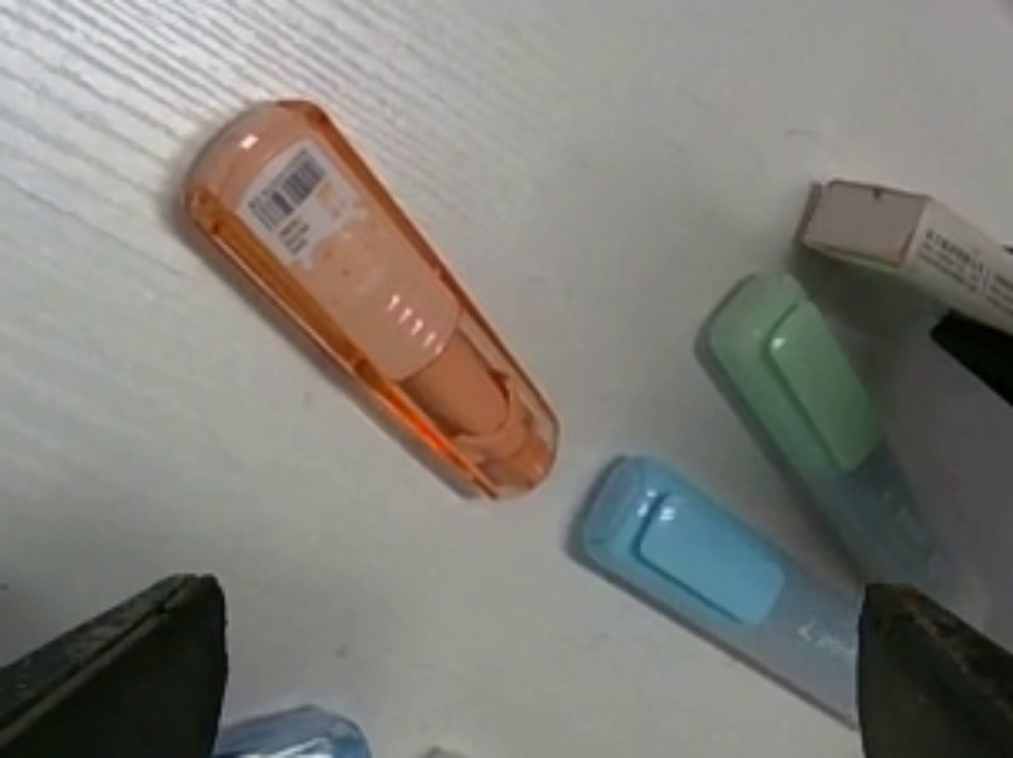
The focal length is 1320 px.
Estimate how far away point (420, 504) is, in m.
0.25
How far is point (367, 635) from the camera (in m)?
0.25
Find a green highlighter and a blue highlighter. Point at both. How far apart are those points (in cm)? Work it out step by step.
Green highlighter: at (783, 367), depth ≈ 27.3 cm
Blue highlighter: at (655, 531), depth ≈ 26.2 cm
Offset across the image ≈ 4.3 cm
Depth offset = 27.3 − 26.2 = 1.1 cm
Straight-line distance = √(offset across the image² + depth offset²) = √(4.3² + 1.1²) = 4.4 cm
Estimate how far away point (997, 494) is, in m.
0.35
